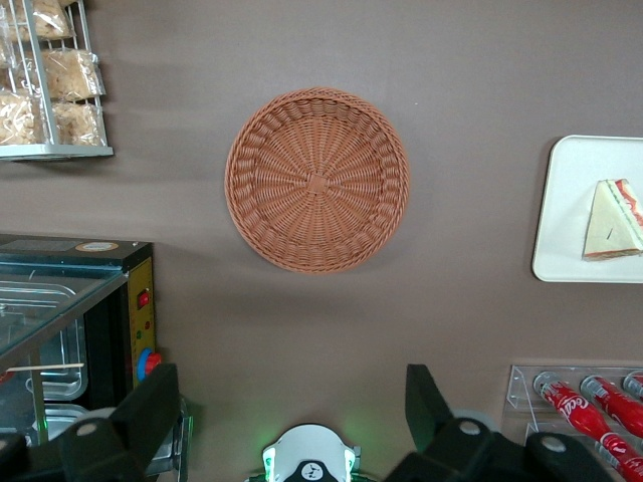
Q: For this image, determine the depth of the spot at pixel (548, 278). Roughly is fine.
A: approximately 0.73 m
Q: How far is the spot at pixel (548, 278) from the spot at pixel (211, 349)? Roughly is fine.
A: approximately 0.65 m
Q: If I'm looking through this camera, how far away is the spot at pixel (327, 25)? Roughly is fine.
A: approximately 0.62 m
